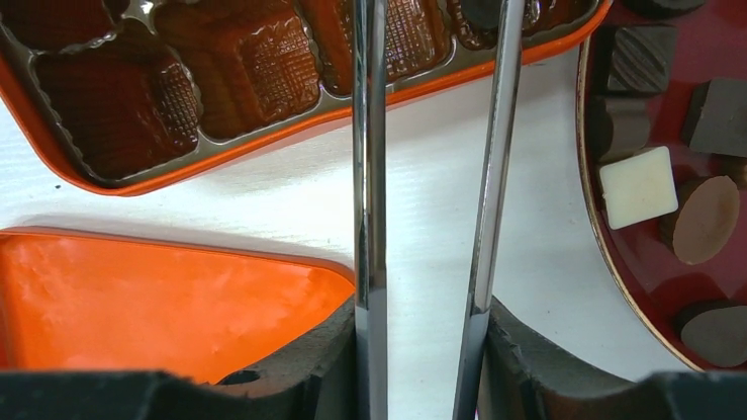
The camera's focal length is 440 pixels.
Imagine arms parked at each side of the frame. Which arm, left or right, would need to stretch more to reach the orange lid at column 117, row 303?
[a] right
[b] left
[a] right
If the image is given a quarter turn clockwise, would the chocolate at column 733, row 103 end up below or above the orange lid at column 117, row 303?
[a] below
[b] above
[a] below
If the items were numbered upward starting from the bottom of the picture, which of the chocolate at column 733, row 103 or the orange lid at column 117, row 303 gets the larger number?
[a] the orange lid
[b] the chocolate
[b] the chocolate
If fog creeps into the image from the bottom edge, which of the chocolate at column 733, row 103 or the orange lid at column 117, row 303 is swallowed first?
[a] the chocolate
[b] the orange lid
[b] the orange lid
